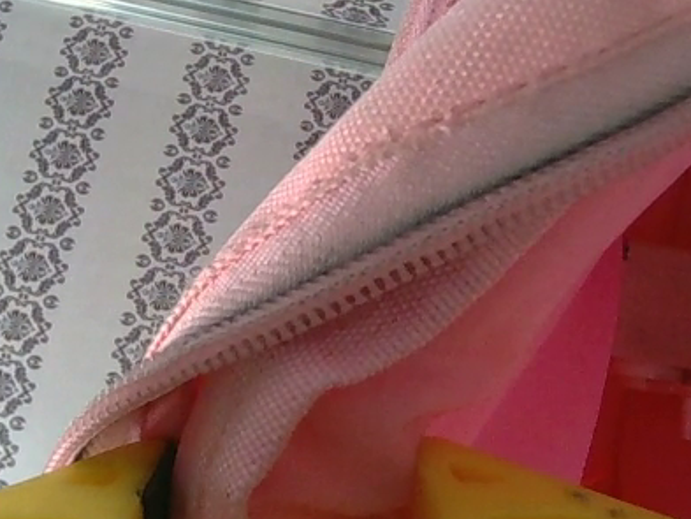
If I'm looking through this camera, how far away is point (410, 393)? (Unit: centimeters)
8.5 cm
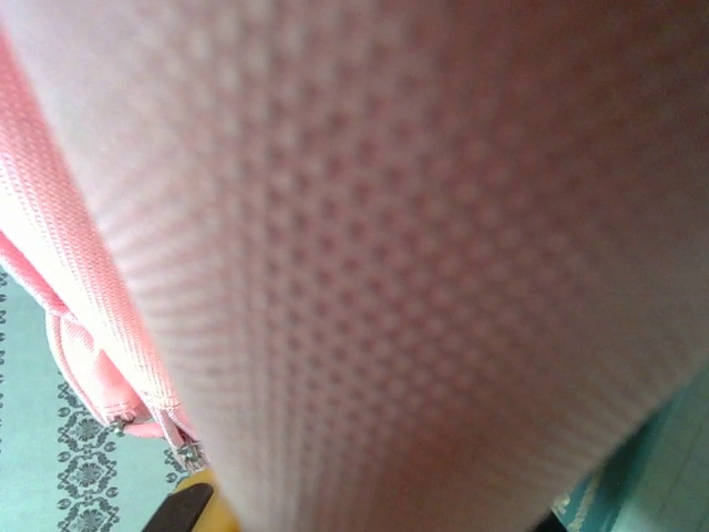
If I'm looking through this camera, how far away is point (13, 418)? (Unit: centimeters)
59.3 cm
